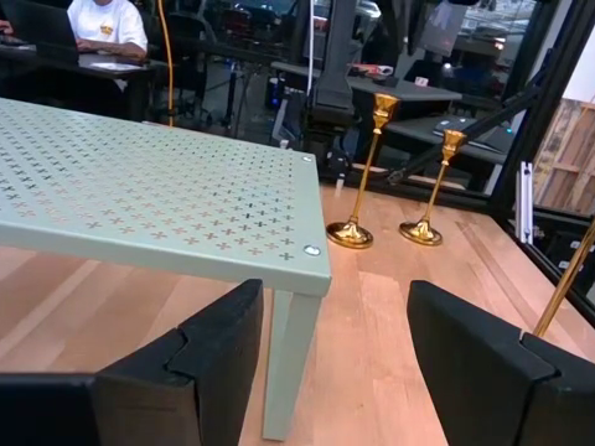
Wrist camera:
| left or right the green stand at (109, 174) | left |
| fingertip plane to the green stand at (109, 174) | 161 mm |
